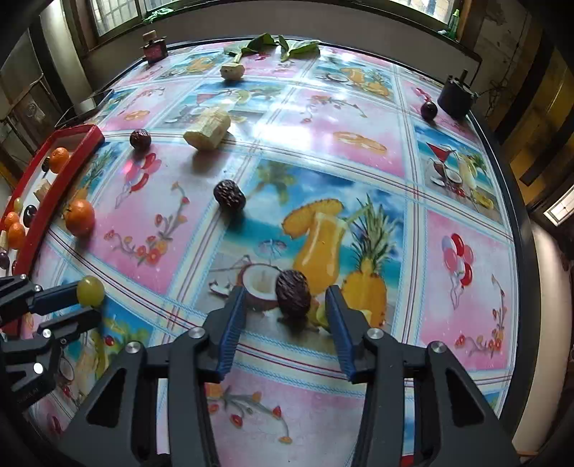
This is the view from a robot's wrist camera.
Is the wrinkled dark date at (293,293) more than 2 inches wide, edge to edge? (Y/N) N
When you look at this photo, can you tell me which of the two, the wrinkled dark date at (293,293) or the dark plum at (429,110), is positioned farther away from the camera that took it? dark plum
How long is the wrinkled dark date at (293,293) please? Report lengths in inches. 1.2
